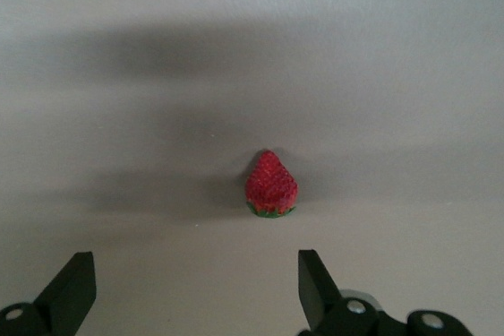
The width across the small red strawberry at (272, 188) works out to 31 millimeters.
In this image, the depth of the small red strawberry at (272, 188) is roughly 204 millimeters.
